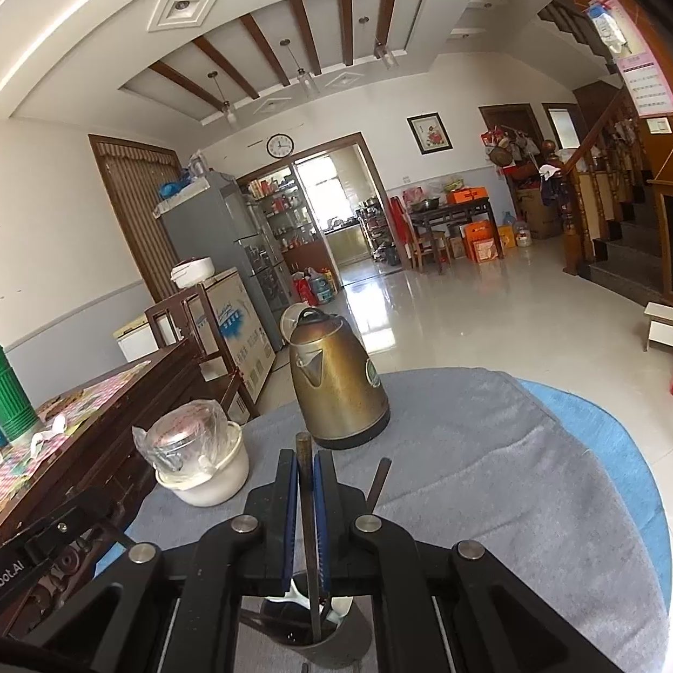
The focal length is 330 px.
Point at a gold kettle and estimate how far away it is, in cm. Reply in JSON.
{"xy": [342, 398], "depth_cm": 52.8}
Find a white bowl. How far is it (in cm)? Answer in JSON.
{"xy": [189, 274], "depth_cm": 223.4}
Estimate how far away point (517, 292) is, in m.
2.305
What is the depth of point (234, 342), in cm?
221.9
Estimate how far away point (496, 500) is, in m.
0.341
